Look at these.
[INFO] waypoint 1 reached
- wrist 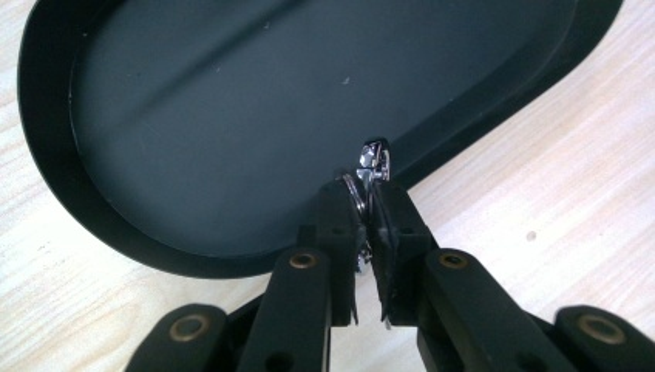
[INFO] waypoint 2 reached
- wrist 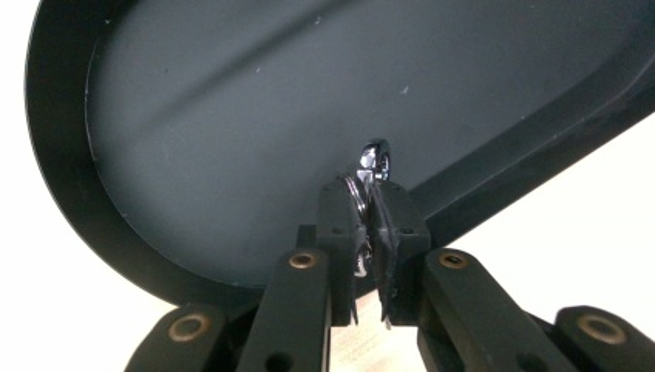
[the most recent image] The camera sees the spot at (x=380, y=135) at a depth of 15.0 centimetres.
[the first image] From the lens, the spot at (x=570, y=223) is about 20.3 centimetres away.
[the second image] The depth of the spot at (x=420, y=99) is 15.0 centimetres.
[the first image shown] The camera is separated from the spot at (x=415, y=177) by 17.7 centimetres.
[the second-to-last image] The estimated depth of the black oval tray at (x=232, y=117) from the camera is 16.7 centimetres.
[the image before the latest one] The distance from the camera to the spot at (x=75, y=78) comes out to 15.5 centimetres.
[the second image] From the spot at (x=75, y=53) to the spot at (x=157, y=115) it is 3.4 centimetres.
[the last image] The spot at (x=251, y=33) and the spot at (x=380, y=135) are 7.0 centimetres apart.
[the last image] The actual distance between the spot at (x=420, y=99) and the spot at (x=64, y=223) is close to 16.1 centimetres.
